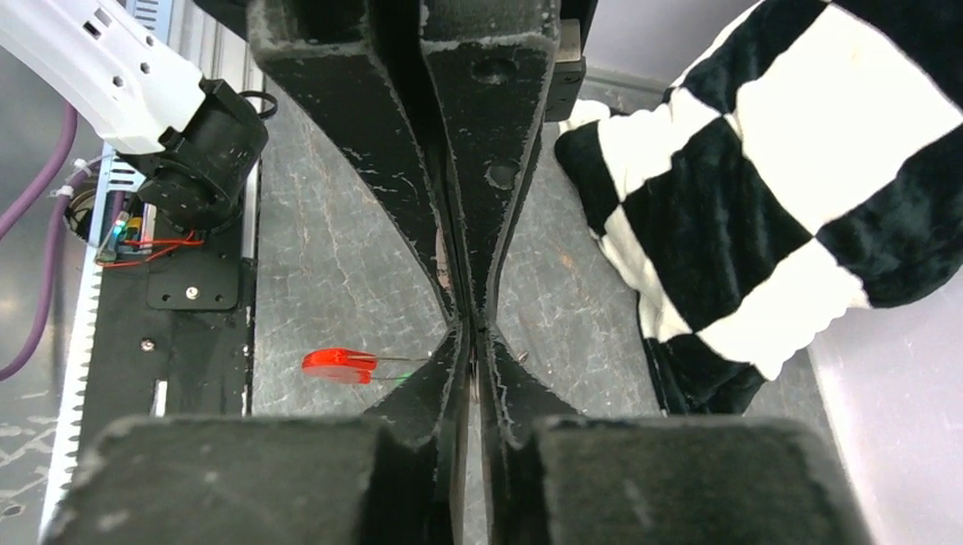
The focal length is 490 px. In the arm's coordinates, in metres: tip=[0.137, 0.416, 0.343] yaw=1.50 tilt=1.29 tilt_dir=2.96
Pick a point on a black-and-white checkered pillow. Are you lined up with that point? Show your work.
Black-and-white checkered pillow: at (770, 192)
Spot straight below the gripper: (343, 422)
Offset right in the image ≈ 0.344 m
Offset up in the image ≈ 0.200 m
Image right, in the arm's axes = (cos(yaw), sin(yaw)) = (cos(1.50), sin(1.50)) = (0.071, 0.997)
Image up, in the arm's axes = (-sin(yaw), cos(yaw)) = (-0.997, 0.071)
Move = offset right × image right + offset up × image up = 0.344 × (0.071, 0.997) + 0.200 × (-0.997, 0.071) = (-0.175, 0.357) m
Goal = tip + move = (0.137, 0.416) + (-0.175, 0.357) = (-0.038, 0.773) m
Length of the move = √((-0.175)² + 0.357²) = 0.398 m
Lined up (within 0.02 m)? 0.398 ≥ 0.02, so no
